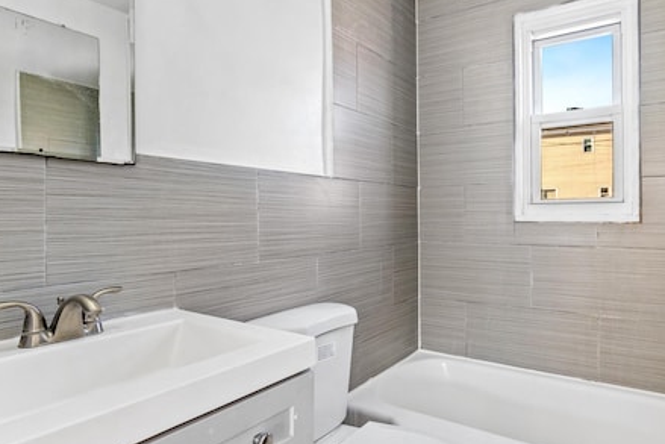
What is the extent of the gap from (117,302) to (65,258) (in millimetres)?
185

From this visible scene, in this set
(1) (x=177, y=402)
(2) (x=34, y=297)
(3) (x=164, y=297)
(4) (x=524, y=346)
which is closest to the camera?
(1) (x=177, y=402)

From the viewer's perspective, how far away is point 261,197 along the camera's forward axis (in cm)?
170

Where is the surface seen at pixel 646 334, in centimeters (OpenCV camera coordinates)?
(144, 52, 203)

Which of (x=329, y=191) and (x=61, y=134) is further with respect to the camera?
(x=329, y=191)

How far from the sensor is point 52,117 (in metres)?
1.16

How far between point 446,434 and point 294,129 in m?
1.30

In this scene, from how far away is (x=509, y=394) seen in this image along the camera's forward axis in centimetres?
224

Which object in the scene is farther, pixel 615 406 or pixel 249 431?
pixel 615 406

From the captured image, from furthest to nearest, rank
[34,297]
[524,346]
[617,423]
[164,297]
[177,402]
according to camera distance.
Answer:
[524,346] → [617,423] → [164,297] → [34,297] → [177,402]

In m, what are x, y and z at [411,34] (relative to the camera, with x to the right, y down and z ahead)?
(0.46, -1.09, 2.61)

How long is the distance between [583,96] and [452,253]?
3.46ft

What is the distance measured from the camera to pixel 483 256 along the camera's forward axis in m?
2.45

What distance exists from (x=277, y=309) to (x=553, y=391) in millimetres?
1406

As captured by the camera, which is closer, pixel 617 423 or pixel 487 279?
pixel 617 423

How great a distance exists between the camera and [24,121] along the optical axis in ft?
3.64

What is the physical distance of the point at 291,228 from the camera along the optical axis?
183cm

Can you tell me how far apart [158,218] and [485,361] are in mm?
1893

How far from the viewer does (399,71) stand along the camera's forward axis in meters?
2.50

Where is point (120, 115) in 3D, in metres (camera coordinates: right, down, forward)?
(-0.58, -0.29, 1.28)

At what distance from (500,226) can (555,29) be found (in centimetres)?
104

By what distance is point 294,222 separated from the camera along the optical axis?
1.84 metres

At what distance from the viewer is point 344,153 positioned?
2104mm
